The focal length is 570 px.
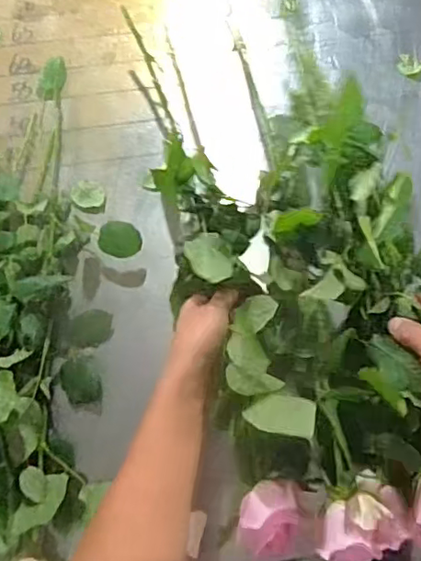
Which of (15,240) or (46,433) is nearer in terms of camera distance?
(46,433)

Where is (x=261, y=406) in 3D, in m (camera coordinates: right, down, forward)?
(0.042, 0.099, 0.467)

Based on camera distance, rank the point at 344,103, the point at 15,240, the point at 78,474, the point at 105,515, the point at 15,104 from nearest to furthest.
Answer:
the point at 105,515, the point at 344,103, the point at 78,474, the point at 15,240, the point at 15,104

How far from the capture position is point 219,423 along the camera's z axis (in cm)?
53.2

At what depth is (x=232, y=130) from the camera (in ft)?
2.403

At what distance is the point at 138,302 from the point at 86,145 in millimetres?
215

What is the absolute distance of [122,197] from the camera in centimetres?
68.4

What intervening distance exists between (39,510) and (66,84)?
0.491 meters

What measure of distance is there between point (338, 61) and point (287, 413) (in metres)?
0.487

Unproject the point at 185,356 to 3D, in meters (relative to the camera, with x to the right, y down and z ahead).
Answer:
(-0.020, 0.065, 0.518)

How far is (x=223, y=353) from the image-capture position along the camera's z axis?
530 millimetres

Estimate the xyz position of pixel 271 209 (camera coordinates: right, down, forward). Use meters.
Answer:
(0.067, -0.078, 0.613)

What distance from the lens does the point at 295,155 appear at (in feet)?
1.971

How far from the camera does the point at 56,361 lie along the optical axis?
617 mm

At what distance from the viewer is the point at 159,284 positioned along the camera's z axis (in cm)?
64.3

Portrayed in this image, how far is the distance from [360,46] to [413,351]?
0.445m

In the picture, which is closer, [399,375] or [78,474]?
[399,375]

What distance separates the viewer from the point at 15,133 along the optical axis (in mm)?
719

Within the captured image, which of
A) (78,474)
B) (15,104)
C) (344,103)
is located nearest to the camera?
(344,103)

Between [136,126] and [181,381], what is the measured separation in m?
0.354

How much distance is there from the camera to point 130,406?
1.994 feet

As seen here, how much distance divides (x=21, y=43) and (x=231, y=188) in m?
0.350

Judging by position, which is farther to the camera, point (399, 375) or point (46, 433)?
point (46, 433)
